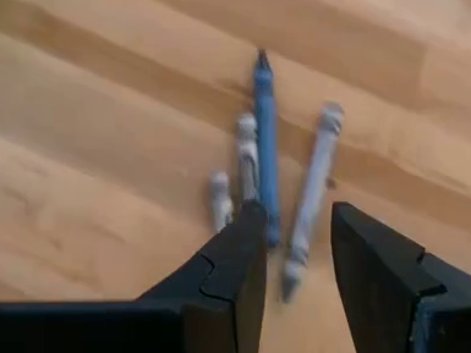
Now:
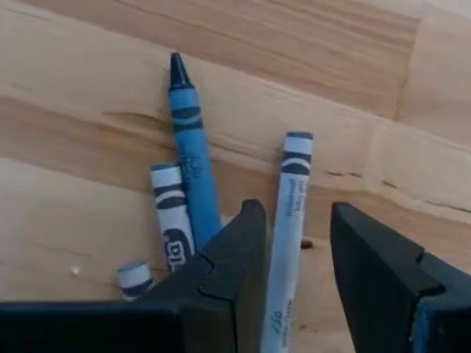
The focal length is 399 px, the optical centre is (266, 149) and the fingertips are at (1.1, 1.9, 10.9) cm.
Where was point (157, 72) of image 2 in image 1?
[249, 60]
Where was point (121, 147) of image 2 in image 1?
[220, 101]
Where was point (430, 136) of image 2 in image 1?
[431, 124]
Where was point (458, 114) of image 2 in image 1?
[454, 112]
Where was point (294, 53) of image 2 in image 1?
[339, 57]
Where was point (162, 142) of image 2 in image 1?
[245, 101]
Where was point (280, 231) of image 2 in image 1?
[314, 169]
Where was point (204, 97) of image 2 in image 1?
[277, 78]
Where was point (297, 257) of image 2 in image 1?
[323, 187]
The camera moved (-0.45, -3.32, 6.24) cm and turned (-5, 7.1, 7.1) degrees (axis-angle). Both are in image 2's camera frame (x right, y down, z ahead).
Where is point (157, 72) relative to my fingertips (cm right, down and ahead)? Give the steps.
In image 1: (249, 60)
Lens distortion: small
With the camera's turn undone = (249, 60) rotated by (5, -7.1, -7.1) degrees = (184, 27)
Shift in y = 27 − 72 = -45 px
Pixels from centre = 27 − 149 = -122 px
Depth = (focal length × move down − pixels from centre × move ahead) / shift = (399 × (-3.32) − (-122) × 6.24) / (-45) = (-1324.68 − (-761.28)) / (-45) = -563.4 / (-45) = 12.5 cm
Right of the camera = (x − centre x) × depth / focal length = (157 − 266) × 12.5 / 399 = -3.4 cm
Down from the camera = (y − centre y) × depth / focal length = (72 − 149) × 12.5 / 399 = -2.4 cm
From the fingertips = (right, down, depth) − fingertips = (-3.4, -2.4, 12.5) − (1.1, 1.9, 10.9) = (-4.5, -4.3, 1.6) cm
Would the fingertips close on that exact spot? no
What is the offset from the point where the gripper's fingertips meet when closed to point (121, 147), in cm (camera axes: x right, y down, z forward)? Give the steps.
In image 1: (220, 101)
Lens distortion: small
With the camera's turn undone = (220, 101) rotated by (5, -7.1, -7.1) degrees = (160, 73)
Shift in y = 73 − 147 = -74 px
Pixels from centre = 73 − 149 = -76 px
Depth = (focal length × move down − pixels from centre × move ahead) / shift = (399 × (-3.32) − (-76) × 6.24) / (-74) = (-1324.68 − (-474.24)) / (-74) = -850.44 / (-74) = 11.5 cm
Right of the camera = (x − centre x) × depth / focal length = (121 − 266) × 11.5 / 399 = -4.2 cm
Down from the camera = (y − centre y) × depth / focal length = (147 − 149) × 11.5 / 399 = -0.1 cm
From the fingertips = (right, down, depth) − fingertips = (-4.2, -0.1, 11.5) − (1.1, 1.9, 10.9) = (-5.3, -2.0, 0.6) cm
Would the fingertips close on that exact spot? no
